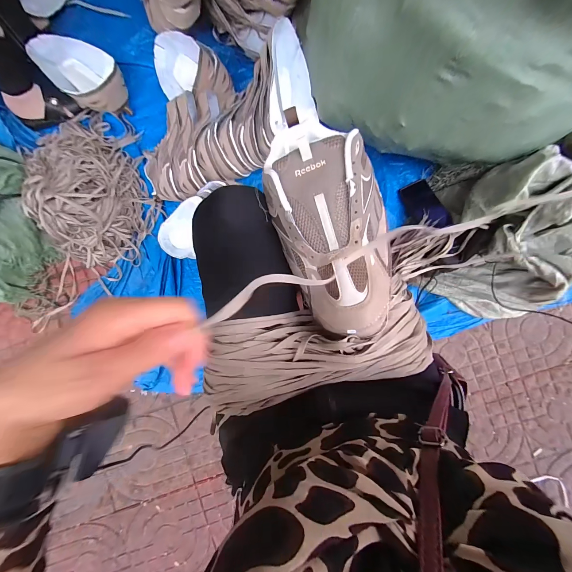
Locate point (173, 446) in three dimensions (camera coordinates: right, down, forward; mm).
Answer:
(-352, 501, 787)

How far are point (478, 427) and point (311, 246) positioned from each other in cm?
86.6

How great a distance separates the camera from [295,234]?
0.954 ft

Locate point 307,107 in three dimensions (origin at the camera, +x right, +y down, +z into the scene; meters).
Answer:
(0.053, -0.454, 0.639)

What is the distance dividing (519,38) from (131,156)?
3.002 ft

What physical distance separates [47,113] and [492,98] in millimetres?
1142

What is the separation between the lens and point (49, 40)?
0.698m

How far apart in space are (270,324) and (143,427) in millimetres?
746

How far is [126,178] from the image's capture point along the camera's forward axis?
746 millimetres

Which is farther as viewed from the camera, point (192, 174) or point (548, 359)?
point (548, 359)

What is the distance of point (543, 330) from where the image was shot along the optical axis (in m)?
0.758

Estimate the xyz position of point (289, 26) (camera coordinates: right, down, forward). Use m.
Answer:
(0.008, -0.560, 0.543)

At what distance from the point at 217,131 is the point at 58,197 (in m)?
0.441

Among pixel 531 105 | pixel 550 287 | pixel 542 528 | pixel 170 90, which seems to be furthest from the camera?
pixel 170 90

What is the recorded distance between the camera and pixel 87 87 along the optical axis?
2.373 ft

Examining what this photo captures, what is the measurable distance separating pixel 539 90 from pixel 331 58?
0.408 meters

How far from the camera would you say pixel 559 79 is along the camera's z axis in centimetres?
47.1

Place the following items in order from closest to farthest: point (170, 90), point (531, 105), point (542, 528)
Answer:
point (542, 528) → point (531, 105) → point (170, 90)

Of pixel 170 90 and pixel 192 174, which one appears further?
pixel 170 90

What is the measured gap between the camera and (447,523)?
152 millimetres

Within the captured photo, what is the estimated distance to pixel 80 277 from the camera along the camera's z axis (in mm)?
812

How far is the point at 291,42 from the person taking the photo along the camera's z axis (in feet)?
1.842

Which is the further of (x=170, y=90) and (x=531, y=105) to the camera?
(x=170, y=90)
